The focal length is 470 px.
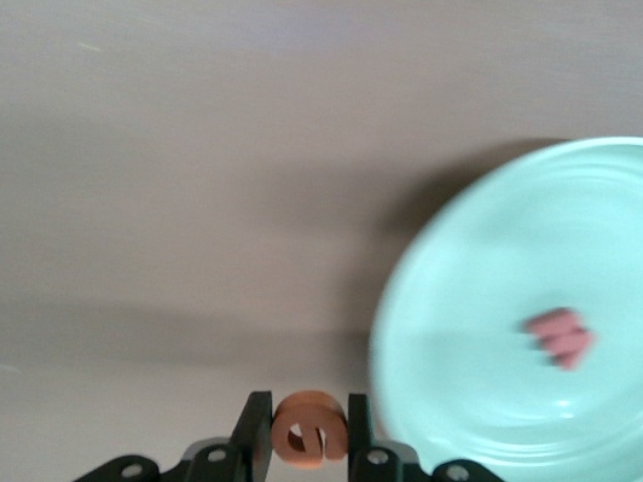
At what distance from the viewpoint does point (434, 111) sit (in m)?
0.21

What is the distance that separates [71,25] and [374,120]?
12.8 centimetres

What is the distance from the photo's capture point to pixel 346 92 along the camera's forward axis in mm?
203

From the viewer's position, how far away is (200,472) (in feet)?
0.37

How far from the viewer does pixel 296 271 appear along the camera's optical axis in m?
0.23

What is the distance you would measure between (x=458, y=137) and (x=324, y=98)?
6.3 centimetres

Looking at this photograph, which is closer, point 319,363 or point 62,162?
point 62,162

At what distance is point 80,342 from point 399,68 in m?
0.20

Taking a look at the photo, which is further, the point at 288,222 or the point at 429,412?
the point at 429,412

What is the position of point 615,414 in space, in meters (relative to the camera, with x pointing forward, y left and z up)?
(0.250, -0.165, -0.098)

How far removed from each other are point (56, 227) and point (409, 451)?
0.18 meters

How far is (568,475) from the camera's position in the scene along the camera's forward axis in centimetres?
25.2

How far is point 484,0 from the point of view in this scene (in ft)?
0.64

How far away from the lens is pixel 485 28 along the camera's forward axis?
0.20 meters

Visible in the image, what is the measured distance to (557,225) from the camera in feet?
0.71

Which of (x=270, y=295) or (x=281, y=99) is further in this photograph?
(x=270, y=295)

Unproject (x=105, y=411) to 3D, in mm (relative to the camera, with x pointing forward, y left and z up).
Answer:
(246, 113, -89)

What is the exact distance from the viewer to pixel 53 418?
9.70 inches

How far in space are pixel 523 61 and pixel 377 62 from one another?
0.07 metres

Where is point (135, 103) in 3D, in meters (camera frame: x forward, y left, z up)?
(0.202, 0.078, 0.058)

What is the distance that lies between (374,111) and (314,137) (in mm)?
28
